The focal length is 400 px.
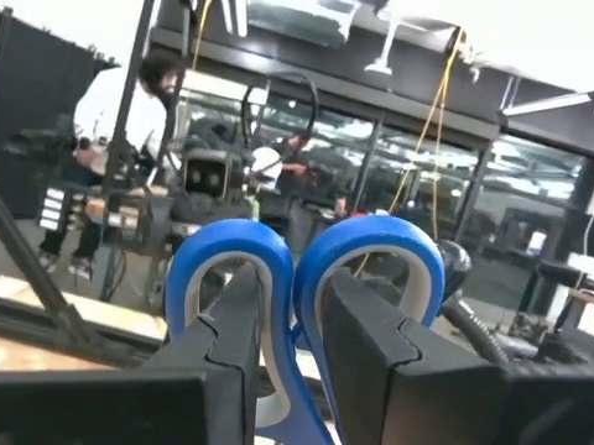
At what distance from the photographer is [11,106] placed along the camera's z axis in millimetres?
3086

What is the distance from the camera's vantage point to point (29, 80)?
3161 millimetres

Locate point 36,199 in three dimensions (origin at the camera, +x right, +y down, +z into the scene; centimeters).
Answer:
(-113.1, -9.9, 162.9)

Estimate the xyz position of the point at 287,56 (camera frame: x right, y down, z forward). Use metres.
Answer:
(-0.114, -1.852, 4.449)

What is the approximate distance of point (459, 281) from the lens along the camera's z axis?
1.326ft

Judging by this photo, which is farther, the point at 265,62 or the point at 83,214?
the point at 265,62

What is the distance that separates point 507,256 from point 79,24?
4.992m

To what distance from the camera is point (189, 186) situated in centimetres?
38.9

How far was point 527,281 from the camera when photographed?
166.07 inches

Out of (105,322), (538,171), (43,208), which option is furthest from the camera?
(538,171)

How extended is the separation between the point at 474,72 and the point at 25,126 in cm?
451.6

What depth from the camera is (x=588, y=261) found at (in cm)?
366.4

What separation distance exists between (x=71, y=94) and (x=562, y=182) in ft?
17.309

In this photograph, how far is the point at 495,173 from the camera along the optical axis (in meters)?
4.860

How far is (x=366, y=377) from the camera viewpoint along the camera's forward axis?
0.072m

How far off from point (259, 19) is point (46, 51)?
2003mm

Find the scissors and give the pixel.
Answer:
(302,270)

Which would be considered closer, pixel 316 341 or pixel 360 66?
pixel 316 341

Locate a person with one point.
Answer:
(102, 109)
